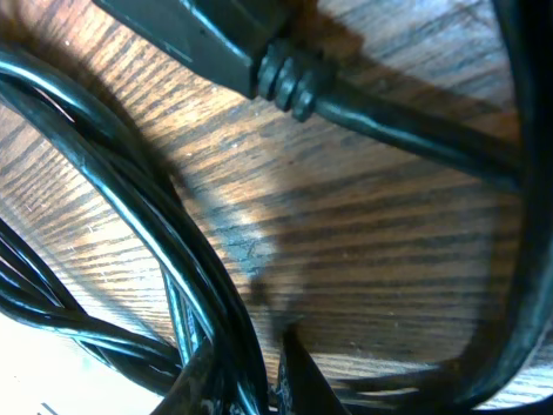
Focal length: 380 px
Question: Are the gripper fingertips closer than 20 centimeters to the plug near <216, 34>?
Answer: yes

